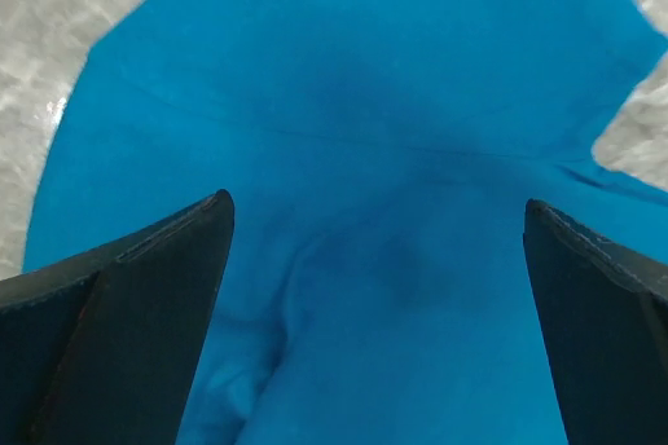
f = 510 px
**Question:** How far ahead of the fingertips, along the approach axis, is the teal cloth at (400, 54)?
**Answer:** Still 90 millimeters.

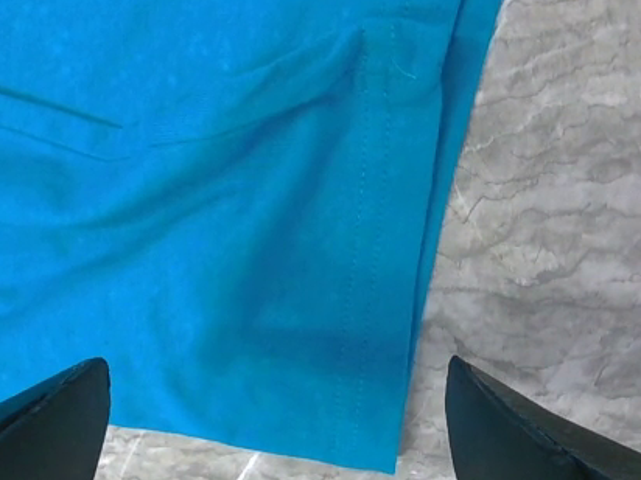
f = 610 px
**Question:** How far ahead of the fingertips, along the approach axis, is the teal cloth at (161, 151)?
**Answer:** Still 74 millimeters.

